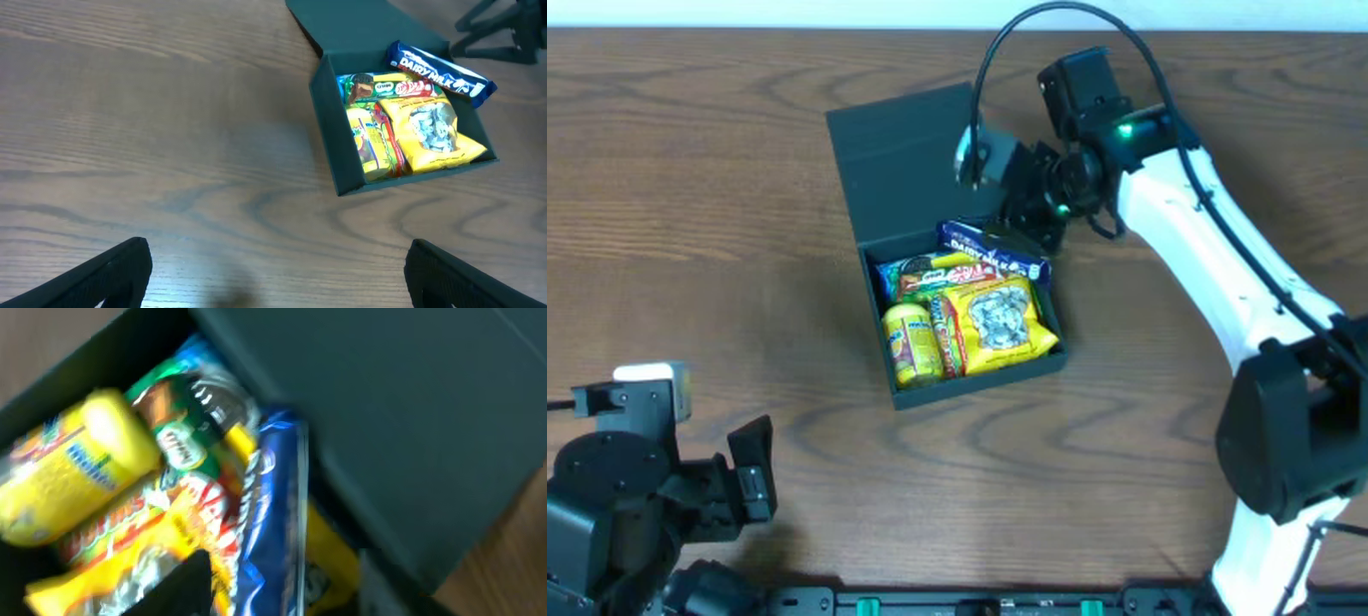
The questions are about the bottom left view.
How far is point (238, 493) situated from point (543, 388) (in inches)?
8.40

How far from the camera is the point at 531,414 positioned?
203 millimetres

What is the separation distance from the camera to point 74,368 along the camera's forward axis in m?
0.181

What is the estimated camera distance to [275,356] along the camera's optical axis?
0.523 ft

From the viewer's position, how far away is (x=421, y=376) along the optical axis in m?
0.183

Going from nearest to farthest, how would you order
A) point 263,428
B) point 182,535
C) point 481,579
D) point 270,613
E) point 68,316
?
point 270,613
point 263,428
point 182,535
point 481,579
point 68,316

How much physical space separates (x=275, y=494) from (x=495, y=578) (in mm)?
172

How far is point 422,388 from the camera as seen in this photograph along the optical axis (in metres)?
0.181

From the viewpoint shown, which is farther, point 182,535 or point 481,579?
point 481,579

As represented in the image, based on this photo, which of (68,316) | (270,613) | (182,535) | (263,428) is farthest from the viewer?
(68,316)

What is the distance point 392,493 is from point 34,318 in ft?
0.985

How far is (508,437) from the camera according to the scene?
0.191 m

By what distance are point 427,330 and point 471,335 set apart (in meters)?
0.035

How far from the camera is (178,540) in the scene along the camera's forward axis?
17.8 cm

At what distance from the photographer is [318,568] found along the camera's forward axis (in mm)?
181

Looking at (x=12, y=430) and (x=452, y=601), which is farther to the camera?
(x=452, y=601)

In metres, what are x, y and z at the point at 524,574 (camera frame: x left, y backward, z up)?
(-0.163, -0.208, -0.073)

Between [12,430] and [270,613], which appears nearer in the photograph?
[270,613]

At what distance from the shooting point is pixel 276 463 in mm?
141

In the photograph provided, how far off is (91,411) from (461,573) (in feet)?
0.822

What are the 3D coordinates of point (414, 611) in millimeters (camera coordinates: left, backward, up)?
(-26, -60, -27)

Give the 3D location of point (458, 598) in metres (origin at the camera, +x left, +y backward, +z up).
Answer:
(-0.121, -0.212, -0.089)
